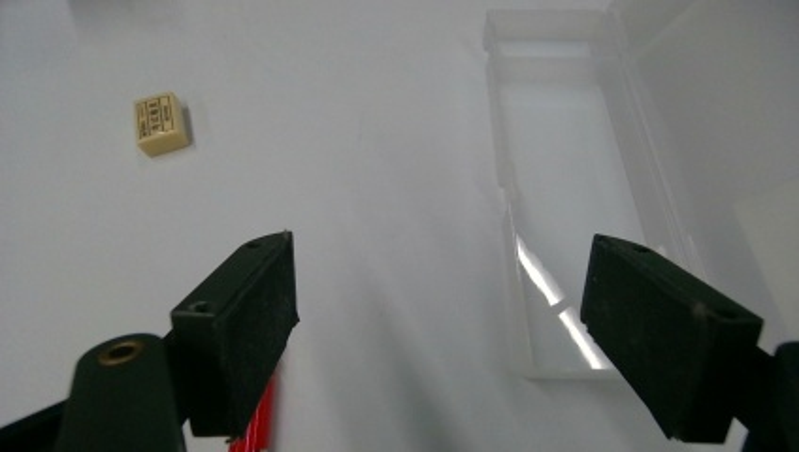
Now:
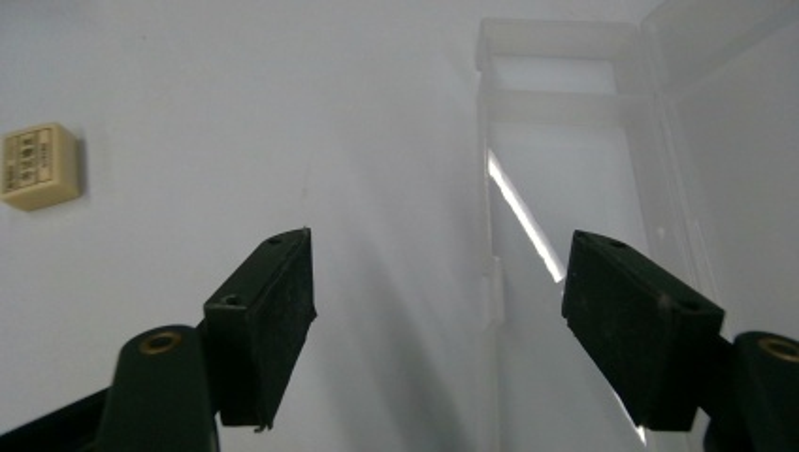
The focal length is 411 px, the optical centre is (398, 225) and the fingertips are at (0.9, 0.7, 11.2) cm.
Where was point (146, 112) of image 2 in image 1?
[233, 87]
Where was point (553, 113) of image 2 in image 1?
[545, 76]
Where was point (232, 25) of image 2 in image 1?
[293, 24]
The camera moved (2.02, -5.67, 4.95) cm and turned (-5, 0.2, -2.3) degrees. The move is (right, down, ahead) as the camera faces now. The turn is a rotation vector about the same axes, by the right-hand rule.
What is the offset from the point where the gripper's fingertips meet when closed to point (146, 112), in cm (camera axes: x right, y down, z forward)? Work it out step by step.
Match in image 1: (233, 87)
Lens distortion: small
Corrected for the turn = (233, 87) rotated by (5, -0.2, 2.3) degrees = (232, 39)
Parallax in x = 232 - 146 = 86 px
Pixels from centre = 232 - 398 = -166 px
Depth = (focal length × move right - pixels from centre × move ahead) / parallax = (411 × 2.02 - (-166) × 4.95) / 86 = (830.22 - (-821.7)) / 86 = 1651.92 / 86 = 19.2 cm
Right of the camera ≈ -11.9 cm
Down from the camera ≈ -5.4 cm
Offset = (right, down, depth) - fingertips = (-11.9, -5.4, 19.2) - (0.9, 0.7, 11.2) = (-12.8, -6.1, 8.0) cm
Would closing now pinch that exact spot? no
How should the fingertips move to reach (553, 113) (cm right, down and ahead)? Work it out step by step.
Match in image 1: (545, 76)
Lens distortion: small
Corrected for the turn = (545, 76) rotated by (5, -0.2, 2.3) degrees = (555, 41)
Parallax in y = 41 - 113 = -72 px
Pixels from centre = 41 - 225 = -184 px
Depth = (focal length × move down - pixels from centre × move ahead) / parallax = (411 × (-5.67) - (-184) × 4.95) / (-72) = (-2330.37 - (-910.8)) / (-72) = -1419.57 / (-72) = 19.7 cm
Right of the camera = (x - centre x) × depth / focal length = (553 - 398) × 19.7 / 411 = 7.4 cm
Down from the camera = (y - centre y) × depth / focal length = (113 - 225) × 19.7 / 411 = -5.4 cm
Offset = (right, down, depth) - fingertips = (7.4, -5.4, 19.7) - (0.9, 0.7, 11.2) = (6.5, -6.1, 8.5) cm
Would closing now pinch that exact spot? no
